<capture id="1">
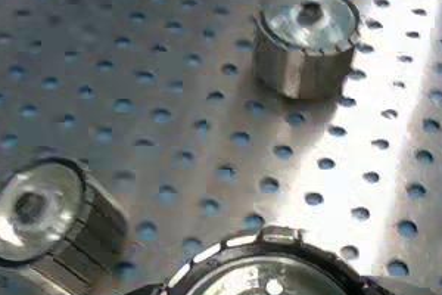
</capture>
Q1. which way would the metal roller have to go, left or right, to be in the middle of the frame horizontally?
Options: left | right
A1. right

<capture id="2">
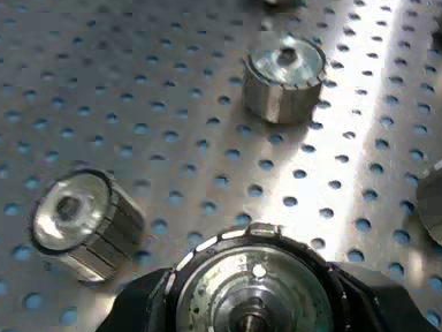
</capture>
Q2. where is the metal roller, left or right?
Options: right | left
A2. left

